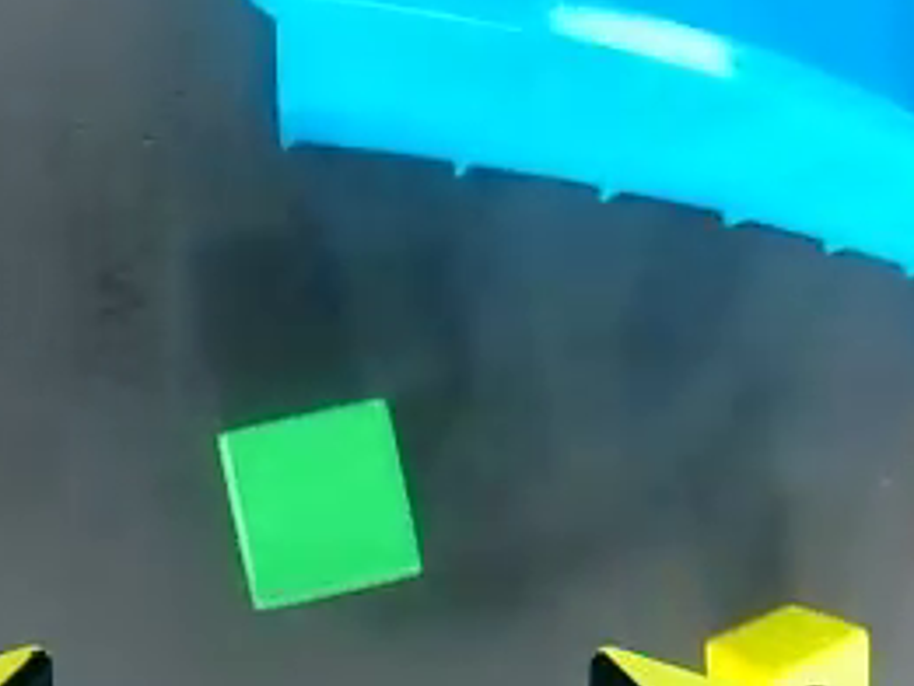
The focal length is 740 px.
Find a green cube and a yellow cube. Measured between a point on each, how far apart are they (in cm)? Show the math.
Green cube: at (313, 481), depth ~ 12.4 cm
Yellow cube: at (789, 652), depth ~ 13.2 cm
Gap across the image ~ 10.8 cm
Depth gap = 13.2 - 12.4 = 0.8 cm
Straight-line distance = sqrt(gap across the image**2 + depth gap**2) = sqrt(10.8**2 + 0.8**2) = 10.8 cm
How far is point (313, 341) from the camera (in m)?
0.149
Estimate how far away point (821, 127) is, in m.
0.099
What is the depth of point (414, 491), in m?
0.148
